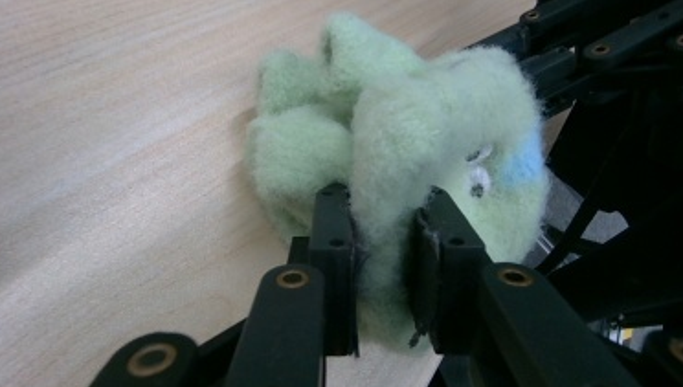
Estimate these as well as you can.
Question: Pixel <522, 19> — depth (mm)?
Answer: 154 millimetres.

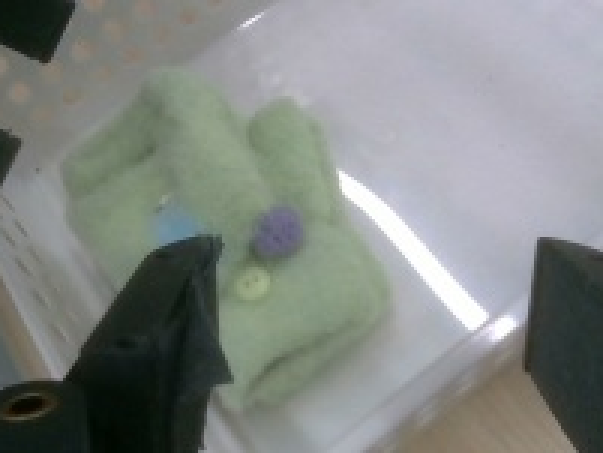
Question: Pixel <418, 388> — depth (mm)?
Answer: 133 millimetres.

